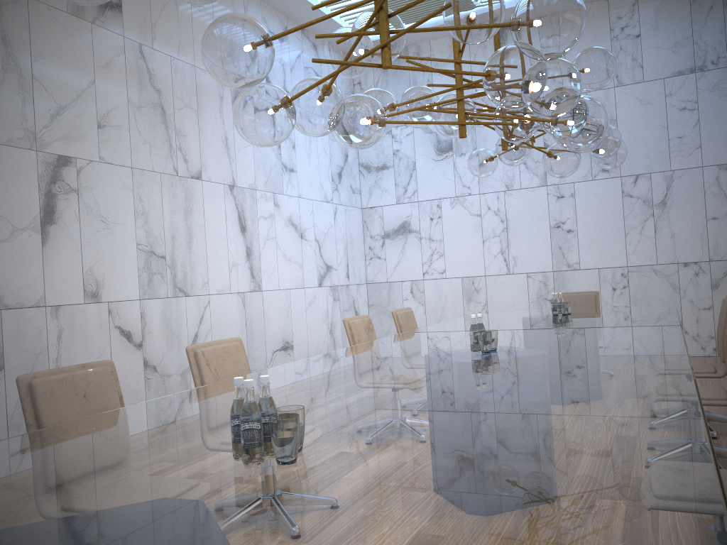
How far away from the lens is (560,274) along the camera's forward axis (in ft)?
29.8

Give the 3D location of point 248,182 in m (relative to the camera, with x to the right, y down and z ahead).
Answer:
(-1.39, -1.09, 7.63)

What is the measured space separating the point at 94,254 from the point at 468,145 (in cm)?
602

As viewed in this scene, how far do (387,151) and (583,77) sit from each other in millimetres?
6274

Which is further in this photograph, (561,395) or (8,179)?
(8,179)

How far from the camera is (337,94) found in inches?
118

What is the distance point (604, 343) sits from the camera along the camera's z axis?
3.62 m

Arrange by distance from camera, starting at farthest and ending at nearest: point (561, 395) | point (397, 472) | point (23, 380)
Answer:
point (23, 380) → point (561, 395) → point (397, 472)

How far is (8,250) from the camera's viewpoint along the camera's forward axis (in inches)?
188

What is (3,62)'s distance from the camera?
4.84m

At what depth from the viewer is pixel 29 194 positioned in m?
4.96

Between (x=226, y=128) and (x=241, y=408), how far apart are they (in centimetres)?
617

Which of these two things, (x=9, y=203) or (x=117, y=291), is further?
(x=117, y=291)

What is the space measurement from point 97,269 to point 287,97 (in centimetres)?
346

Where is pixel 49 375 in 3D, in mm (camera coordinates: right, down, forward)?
(-1319, 431, 2644)

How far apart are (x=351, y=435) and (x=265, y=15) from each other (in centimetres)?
755

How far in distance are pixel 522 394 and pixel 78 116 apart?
4.73 meters

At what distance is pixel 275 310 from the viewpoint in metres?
7.96

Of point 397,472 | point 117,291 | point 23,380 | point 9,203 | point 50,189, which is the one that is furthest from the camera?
point 117,291

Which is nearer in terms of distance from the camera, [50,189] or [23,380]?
[23,380]

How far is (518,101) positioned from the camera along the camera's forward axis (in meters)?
2.77

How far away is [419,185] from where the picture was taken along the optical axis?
10.0 metres

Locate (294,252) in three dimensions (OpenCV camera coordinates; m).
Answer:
(-0.93, -0.27, 8.46)
